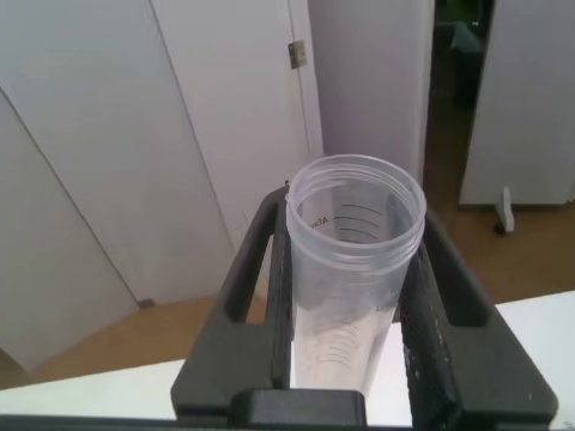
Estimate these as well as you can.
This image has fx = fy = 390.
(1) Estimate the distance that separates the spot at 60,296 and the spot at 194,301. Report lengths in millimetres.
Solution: About 421 millimetres
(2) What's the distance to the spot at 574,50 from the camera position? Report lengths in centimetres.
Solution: About 107.9 centimetres
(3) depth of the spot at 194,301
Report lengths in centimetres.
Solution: About 142.5 centimetres
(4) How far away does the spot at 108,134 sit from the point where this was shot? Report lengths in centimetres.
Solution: About 102.6 centimetres
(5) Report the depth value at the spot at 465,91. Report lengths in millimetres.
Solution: About 2071 millimetres
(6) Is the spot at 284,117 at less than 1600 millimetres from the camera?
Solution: Yes
